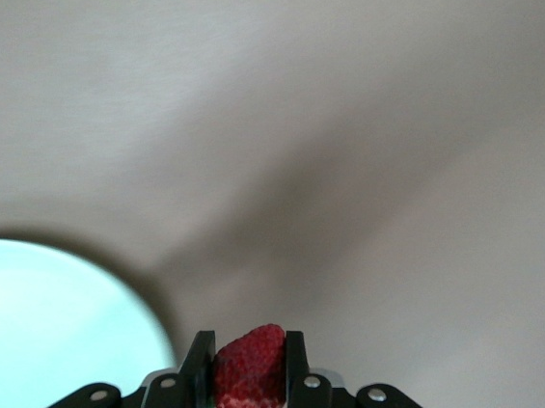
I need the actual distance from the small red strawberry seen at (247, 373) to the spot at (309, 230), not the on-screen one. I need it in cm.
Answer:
The distance is about 13.7 centimeters.
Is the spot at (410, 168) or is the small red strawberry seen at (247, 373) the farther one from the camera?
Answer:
The spot at (410, 168) is the farther one.
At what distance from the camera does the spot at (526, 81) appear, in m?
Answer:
Depth: 0.249 meters.
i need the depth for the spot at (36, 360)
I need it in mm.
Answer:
Roughly 246 millimeters.
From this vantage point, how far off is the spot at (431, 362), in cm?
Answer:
29.6 centimeters, roughly.
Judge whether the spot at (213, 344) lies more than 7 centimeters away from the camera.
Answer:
yes
